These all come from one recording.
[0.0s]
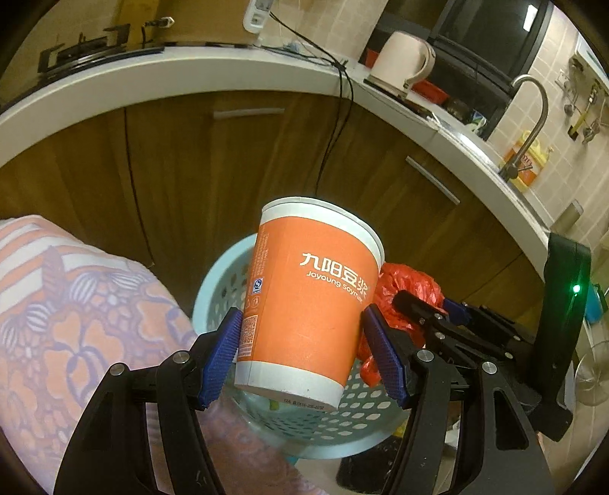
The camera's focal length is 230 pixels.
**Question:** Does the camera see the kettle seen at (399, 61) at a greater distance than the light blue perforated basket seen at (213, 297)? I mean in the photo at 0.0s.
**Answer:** yep

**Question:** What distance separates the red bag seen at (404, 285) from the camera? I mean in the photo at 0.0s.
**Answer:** 18.6cm

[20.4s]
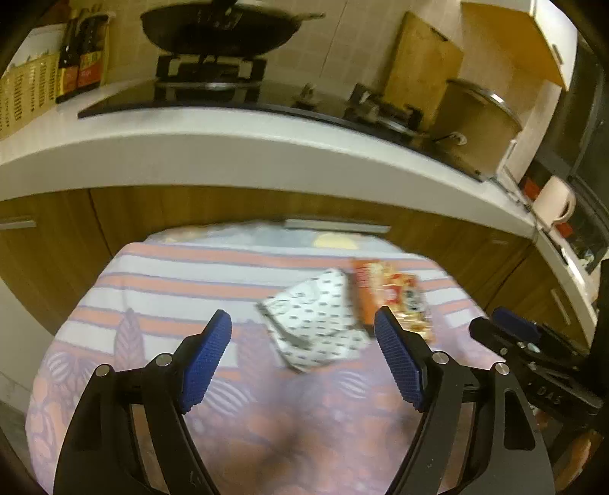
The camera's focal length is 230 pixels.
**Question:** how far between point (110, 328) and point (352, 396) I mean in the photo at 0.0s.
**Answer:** 31.9cm

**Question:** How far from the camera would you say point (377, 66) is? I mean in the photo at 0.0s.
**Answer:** 59.5cm

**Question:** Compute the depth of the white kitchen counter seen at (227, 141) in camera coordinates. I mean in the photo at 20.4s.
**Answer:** 16.4cm

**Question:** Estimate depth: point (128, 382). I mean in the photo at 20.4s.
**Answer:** 5.6cm

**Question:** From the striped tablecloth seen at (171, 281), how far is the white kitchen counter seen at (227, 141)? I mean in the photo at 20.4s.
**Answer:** 12.3cm

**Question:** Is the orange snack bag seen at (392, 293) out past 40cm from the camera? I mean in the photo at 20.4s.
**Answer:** nope

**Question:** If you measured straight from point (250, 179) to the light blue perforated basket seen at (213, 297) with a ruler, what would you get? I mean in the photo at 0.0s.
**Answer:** 32.8cm

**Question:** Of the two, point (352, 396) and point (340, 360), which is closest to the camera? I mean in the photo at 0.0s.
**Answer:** point (340, 360)

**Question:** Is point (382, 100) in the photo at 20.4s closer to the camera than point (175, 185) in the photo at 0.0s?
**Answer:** nope

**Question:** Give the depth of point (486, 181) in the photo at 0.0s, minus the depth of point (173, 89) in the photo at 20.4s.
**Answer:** 6.5cm

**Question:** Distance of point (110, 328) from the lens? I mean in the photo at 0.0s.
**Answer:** 11.0cm

